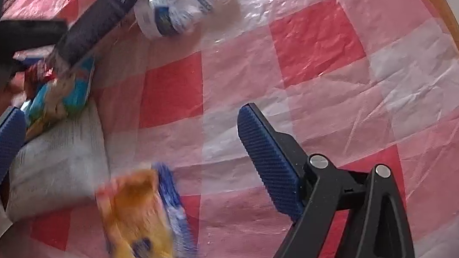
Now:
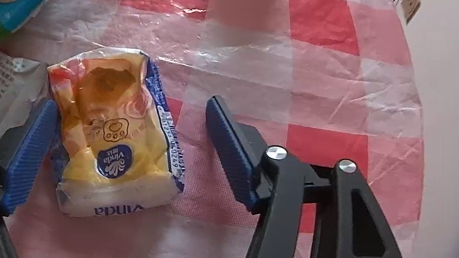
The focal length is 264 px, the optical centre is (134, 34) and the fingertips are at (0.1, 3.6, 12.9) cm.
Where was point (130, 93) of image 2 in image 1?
[150, 202]
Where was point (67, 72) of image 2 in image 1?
[106, 191]
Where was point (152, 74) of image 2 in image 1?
[164, 181]
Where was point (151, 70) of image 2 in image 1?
[163, 178]
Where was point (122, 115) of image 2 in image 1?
[145, 216]
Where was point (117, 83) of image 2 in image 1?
[141, 191]
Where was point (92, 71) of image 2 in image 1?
[123, 184]
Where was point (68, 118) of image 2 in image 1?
[111, 225]
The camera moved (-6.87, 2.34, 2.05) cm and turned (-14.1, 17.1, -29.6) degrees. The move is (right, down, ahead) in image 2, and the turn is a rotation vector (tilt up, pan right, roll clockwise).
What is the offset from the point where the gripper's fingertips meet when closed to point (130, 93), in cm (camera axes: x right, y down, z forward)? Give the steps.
Match in image 1: (150, 202)
Lens distortion: too large to triangulate
Depth ≈ 12.0 cm
Right of the camera = (x - centre x) · depth / focal length = (130 - 134) · 12.0 / 264 = -0.2 cm
Down from the camera = (y - centre y) · depth / focal length = (93 - 34) · 12.0 / 264 = 2.7 cm
From the fingertips = (right, down, depth) - fingertips = (-0.2, 2.7, 12.0) - (0.1, 3.6, 12.9) = (-0.3, -0.9, -0.9) cm
Between the fingers? maybe
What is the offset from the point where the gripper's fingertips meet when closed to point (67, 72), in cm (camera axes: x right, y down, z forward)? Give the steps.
Match in image 1: (106, 191)
Lens distortion: too large to triangulate
Depth ≈ 12.6 cm
Right of the camera = (x - centre x) · depth / focal length = (67 - 134) · 12.6 / 264 = -3.2 cm
Down from the camera = (y - centre y) · depth / focal length = (72 - 34) · 12.6 / 264 = 1.8 cm
From the fingertips = (right, down, depth) - fingertips = (-3.2, 1.8, 12.6) - (0.1, 3.6, 12.9) = (-3.3, -1.8, -0.3) cm
Between the fingers? maybe
